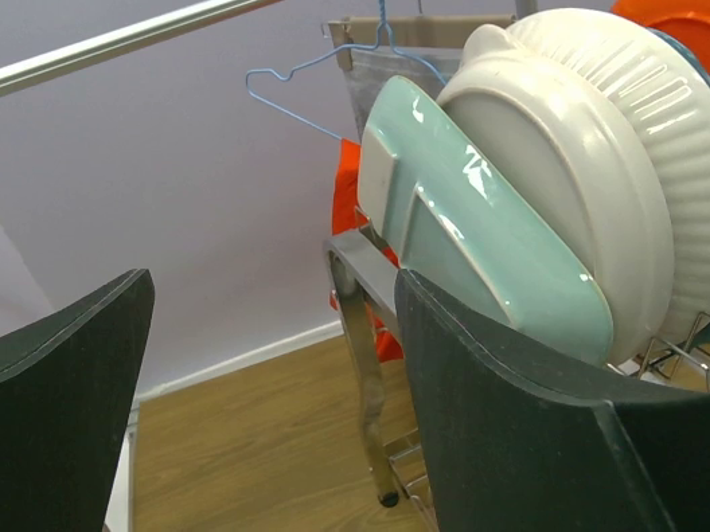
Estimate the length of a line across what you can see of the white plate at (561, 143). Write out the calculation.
Physical span ≈ 17.4 cm
Edges: (479, 30), (665, 313)
Span in the image = sqrt((665 - 479)^2 + (313 - 30)^2) = 339 px
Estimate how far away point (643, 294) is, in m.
0.227
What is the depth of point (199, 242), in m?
0.788
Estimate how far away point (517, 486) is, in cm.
7.1
